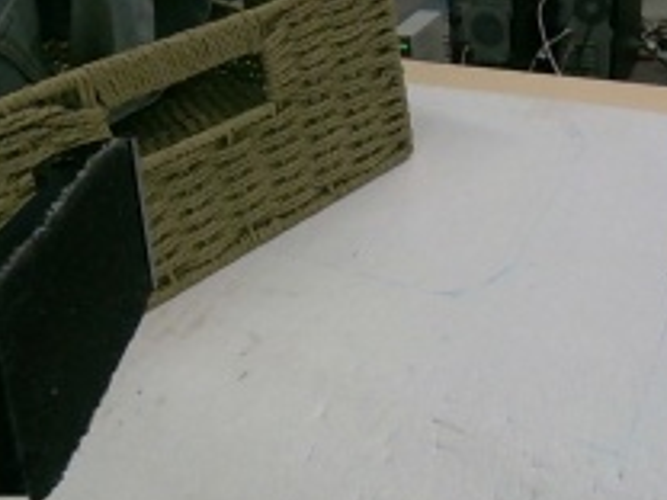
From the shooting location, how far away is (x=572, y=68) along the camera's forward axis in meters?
1.679

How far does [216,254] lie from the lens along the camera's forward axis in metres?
0.356

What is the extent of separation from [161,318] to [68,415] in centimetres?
25.7

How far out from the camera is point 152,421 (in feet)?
0.941

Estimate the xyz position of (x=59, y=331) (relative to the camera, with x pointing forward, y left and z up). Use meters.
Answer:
(0.083, 0.032, -0.009)

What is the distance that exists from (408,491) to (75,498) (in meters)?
0.122

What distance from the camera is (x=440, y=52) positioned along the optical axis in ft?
6.699

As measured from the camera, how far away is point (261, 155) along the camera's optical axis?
1.152ft

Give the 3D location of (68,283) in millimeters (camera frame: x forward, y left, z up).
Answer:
(85, 32, -4)

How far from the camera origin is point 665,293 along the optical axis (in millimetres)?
294

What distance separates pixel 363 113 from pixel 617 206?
14.3cm

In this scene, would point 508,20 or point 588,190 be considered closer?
point 588,190

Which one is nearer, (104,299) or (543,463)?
(104,299)

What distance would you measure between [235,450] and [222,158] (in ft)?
0.457

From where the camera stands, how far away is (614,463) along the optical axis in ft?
0.771

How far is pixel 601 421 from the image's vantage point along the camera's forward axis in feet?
0.818

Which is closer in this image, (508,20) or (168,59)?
(168,59)
